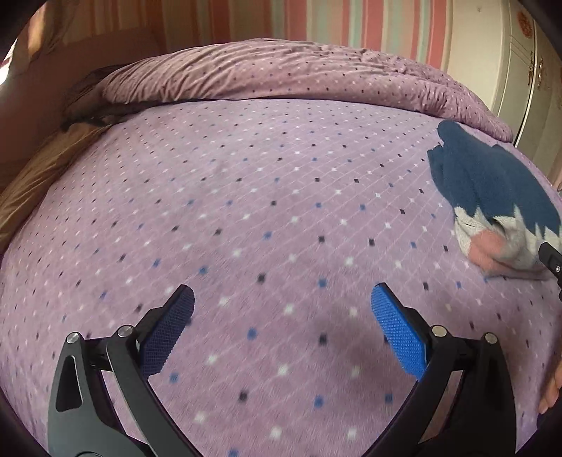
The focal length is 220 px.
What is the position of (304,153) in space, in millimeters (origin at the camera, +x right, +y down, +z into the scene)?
(38, -112, 324)

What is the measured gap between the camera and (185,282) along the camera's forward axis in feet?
0.578

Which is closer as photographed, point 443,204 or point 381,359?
point 381,359

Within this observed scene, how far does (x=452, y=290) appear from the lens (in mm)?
161

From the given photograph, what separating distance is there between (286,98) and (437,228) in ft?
1.738

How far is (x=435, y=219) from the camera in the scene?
228mm

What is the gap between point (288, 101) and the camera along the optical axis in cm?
51.7

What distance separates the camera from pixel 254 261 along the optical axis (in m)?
0.193

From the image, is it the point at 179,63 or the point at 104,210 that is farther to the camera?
the point at 179,63

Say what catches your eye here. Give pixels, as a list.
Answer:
- sweater [492,190]
- tan sheet [32,176]

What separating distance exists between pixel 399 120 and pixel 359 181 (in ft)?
1.112

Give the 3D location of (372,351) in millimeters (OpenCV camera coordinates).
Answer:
(69, 95, 133)

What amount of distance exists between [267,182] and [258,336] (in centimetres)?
18.8

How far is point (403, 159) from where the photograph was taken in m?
0.322

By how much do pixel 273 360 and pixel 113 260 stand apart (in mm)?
199

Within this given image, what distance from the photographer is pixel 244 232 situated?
0.713 ft

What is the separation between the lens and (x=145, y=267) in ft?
0.607

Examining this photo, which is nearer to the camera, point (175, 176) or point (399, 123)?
point (175, 176)
